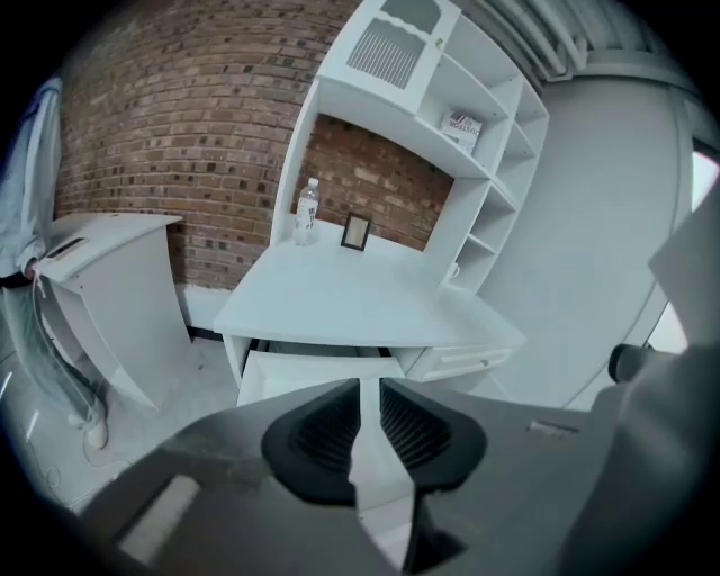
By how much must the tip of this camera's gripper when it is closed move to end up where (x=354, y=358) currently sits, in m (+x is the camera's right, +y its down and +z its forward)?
(-0.028, 0.106, 0.270)

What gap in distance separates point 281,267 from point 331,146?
1.918ft

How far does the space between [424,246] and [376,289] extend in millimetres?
649

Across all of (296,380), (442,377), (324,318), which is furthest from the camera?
(442,377)

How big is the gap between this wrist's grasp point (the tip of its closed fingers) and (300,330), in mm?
170

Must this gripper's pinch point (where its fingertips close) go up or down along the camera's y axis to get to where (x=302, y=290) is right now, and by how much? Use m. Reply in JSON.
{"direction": "up", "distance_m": 0.052}

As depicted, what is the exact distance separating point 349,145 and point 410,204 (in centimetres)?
40.5

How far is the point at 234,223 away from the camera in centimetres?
64.8

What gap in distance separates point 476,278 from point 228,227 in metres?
1.280

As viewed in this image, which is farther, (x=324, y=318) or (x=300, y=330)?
(x=324, y=318)

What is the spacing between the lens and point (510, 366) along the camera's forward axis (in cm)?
77.6

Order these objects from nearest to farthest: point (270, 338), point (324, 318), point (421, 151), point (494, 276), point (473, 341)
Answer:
point (270, 338)
point (324, 318)
point (473, 341)
point (421, 151)
point (494, 276)

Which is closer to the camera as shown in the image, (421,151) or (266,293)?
(266,293)

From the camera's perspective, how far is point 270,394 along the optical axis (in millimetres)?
304

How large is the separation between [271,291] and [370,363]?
0.274 meters

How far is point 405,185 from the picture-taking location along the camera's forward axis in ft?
2.445

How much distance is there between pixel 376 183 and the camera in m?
0.715

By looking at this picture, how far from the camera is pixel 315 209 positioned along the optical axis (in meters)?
0.526

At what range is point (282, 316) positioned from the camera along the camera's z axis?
257 millimetres

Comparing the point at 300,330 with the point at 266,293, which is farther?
the point at 266,293

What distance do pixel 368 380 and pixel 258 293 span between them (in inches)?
13.43

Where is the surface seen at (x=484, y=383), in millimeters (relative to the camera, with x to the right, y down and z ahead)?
(793, 610, 893)

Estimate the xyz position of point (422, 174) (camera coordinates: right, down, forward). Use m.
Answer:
(0.296, -0.580, 0.731)

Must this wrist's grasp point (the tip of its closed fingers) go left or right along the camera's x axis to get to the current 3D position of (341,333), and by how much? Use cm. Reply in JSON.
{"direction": "left", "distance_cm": 4.4}

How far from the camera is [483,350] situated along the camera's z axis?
0.428m

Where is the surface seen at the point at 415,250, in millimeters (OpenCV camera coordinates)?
(277, -212, 864)

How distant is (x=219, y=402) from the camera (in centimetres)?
58.0
